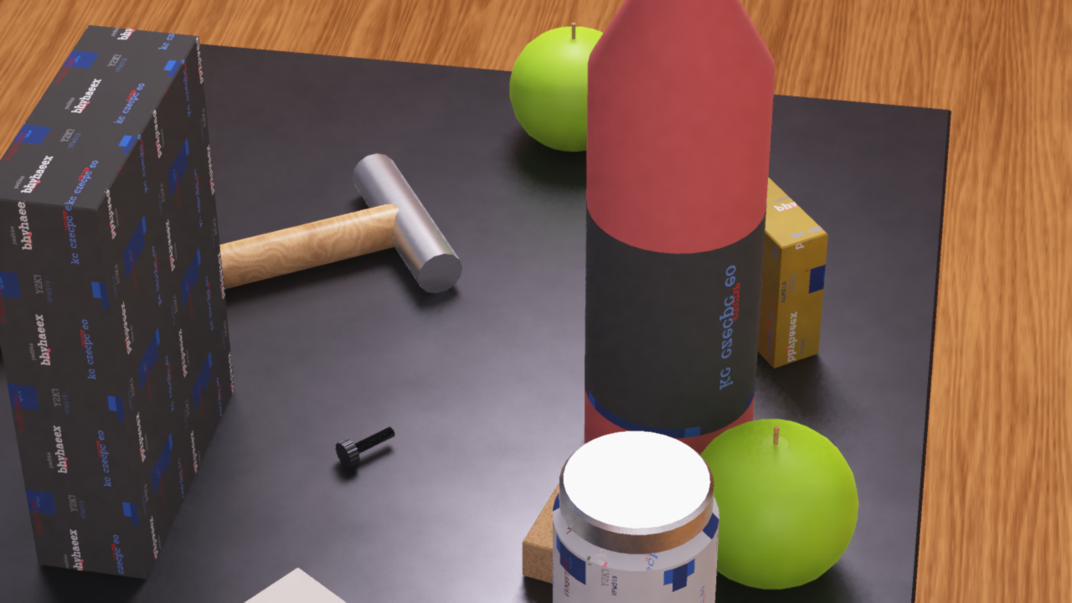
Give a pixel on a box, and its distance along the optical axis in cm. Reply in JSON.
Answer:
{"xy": [113, 298], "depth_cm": 112.9}

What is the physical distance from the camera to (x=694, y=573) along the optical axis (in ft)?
3.459

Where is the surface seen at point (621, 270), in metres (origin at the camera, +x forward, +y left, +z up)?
(1.198, -0.041, 0.015)

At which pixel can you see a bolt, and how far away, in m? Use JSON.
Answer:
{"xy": [353, 450], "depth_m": 1.286}

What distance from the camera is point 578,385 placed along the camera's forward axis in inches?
53.03

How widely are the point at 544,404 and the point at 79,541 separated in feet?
0.863

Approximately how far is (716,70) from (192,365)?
0.319m

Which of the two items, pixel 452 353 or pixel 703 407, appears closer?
pixel 703 407

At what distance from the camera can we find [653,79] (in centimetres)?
113.3

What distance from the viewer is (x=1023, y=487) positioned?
219.9 centimetres

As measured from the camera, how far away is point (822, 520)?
1176 millimetres

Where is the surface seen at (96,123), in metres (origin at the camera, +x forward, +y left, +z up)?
(1.148, 0.203, 0.082)

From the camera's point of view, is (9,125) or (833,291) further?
(9,125)

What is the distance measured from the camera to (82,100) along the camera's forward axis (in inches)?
45.83

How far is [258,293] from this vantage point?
4.640 feet

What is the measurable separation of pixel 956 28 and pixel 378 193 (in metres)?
1.503

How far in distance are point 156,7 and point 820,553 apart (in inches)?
72.45

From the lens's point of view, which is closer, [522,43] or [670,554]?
[670,554]

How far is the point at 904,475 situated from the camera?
1287 millimetres
